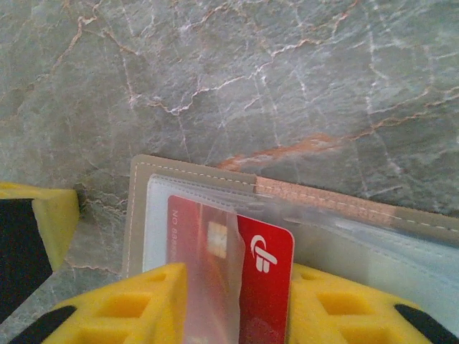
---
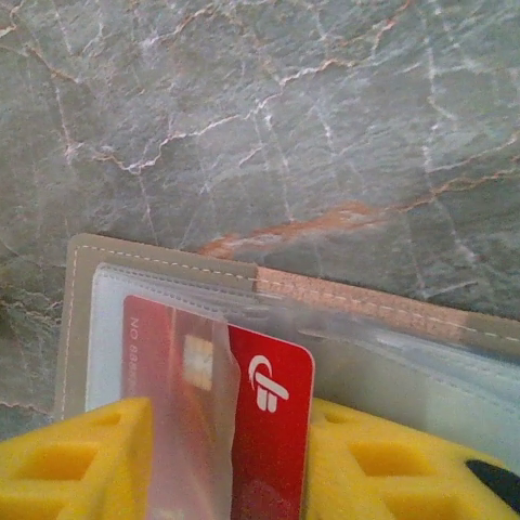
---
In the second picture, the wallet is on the right.
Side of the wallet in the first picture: right.
